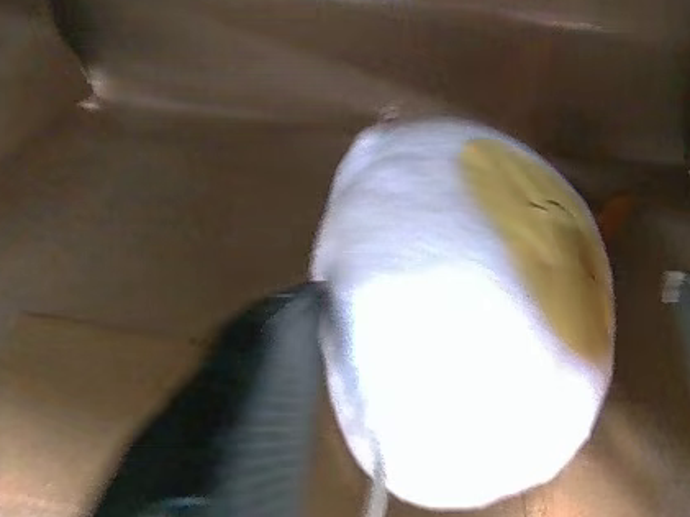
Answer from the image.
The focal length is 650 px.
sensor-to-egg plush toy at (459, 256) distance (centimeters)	9.8
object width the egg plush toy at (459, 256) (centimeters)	5.1
